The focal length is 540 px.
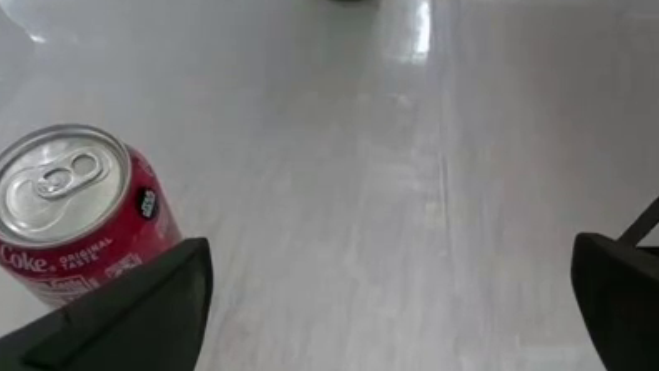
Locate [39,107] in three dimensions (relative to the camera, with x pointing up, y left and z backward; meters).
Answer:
(0.056, 0.207, -0.388)

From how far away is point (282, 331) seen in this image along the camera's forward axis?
0.301 meters

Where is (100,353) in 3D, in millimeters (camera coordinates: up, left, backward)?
(-21, 28, -68)

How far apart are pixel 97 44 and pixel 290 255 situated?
0.240 metres

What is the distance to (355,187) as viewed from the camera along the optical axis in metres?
0.354

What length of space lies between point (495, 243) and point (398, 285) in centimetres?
6.8

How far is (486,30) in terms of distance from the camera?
44.0 cm

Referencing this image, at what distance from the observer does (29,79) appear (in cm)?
40.3

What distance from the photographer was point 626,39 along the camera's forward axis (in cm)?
43.7

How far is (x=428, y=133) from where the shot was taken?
379 mm

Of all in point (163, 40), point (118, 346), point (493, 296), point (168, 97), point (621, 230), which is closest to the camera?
point (118, 346)

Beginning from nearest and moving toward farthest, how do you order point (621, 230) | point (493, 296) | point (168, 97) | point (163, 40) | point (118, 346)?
point (118, 346) → point (493, 296) → point (621, 230) → point (168, 97) → point (163, 40)

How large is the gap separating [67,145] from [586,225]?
0.298 meters

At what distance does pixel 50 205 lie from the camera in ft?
0.645

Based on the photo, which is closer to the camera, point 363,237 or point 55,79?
point 363,237

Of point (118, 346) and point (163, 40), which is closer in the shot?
point (118, 346)

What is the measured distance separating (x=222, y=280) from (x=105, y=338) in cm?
25.3

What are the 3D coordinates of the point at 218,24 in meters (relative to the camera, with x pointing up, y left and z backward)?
(0.131, 0.089, -0.438)

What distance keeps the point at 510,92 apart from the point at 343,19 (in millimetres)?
147

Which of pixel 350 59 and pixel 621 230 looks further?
pixel 350 59

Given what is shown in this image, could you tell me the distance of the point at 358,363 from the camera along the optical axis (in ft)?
0.958

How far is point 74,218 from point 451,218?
0.224m

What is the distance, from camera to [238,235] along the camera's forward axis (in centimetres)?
33.4
